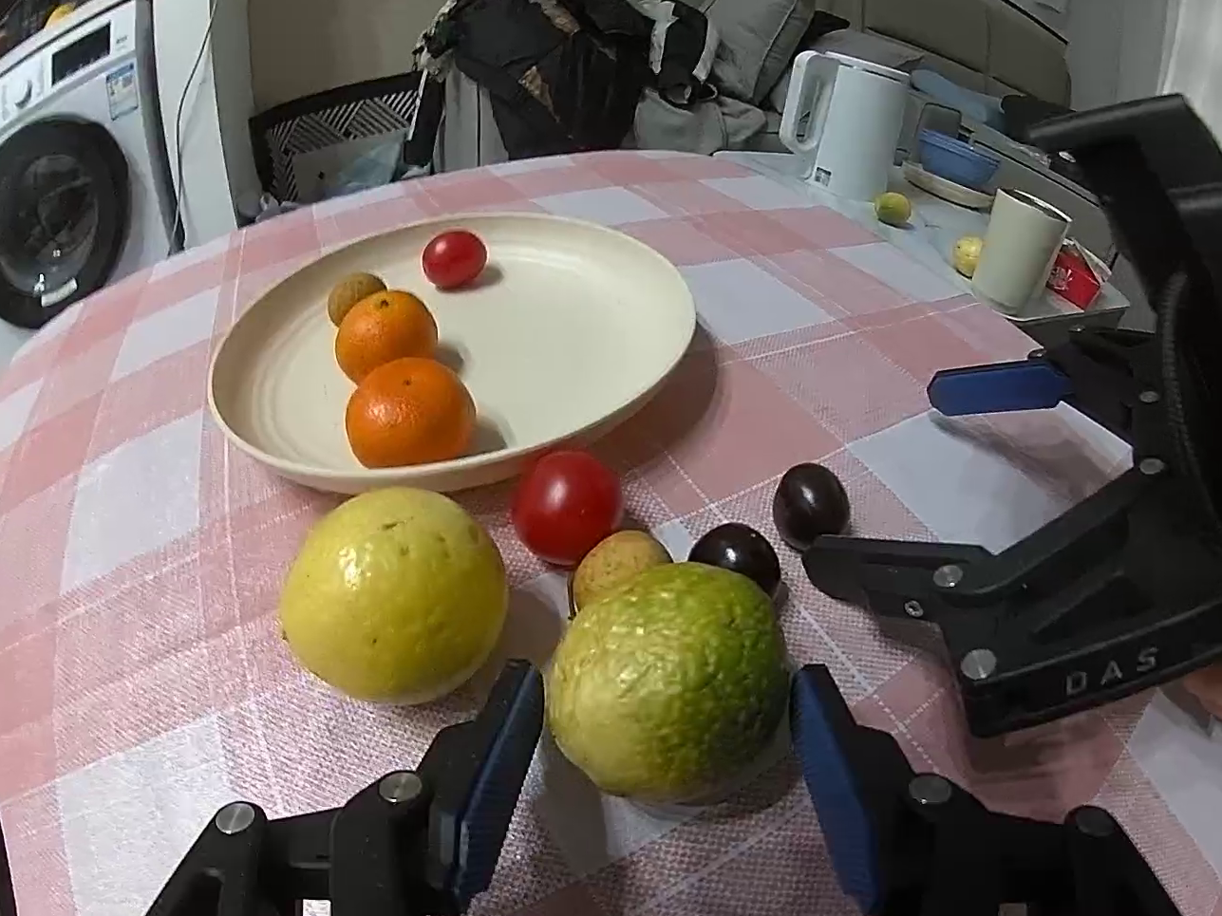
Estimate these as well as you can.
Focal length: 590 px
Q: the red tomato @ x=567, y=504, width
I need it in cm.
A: About 2.9 centimeters
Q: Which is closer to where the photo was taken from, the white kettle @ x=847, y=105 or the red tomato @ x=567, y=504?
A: The red tomato
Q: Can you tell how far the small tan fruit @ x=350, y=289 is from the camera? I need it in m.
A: About 0.207 meters
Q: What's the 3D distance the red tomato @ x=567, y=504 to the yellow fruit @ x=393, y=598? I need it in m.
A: About 0.054 meters
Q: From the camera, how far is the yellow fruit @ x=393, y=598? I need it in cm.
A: About 10.2 centimeters
